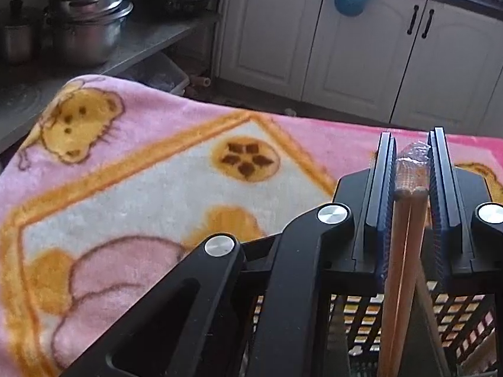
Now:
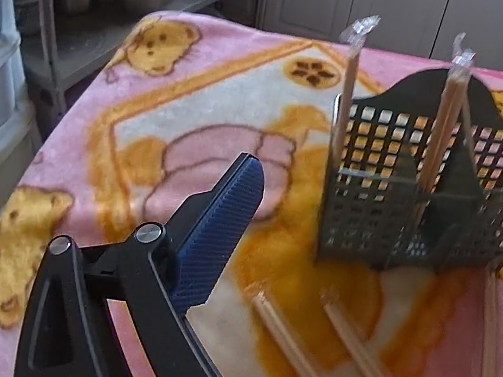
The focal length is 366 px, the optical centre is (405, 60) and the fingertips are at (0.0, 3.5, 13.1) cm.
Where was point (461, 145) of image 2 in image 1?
[414, 304]
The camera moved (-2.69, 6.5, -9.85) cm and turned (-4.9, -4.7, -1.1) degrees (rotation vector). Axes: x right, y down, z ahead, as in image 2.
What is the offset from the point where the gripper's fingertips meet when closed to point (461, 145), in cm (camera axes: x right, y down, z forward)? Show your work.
Match in image 1: (414, 304)
Lens distortion: too large to triangulate
Depth ≈ 29.9 cm
Right of the camera ≈ 4.7 cm
Down from the camera ≈ 7.2 cm
Offset = (right, down, depth) - fingertips = (4.7, 7.2, 29.9) - (0.0, 3.5, 13.1) = (4.7, 3.7, 16.8) cm
If I closed now, would that point be between the fingertips? no
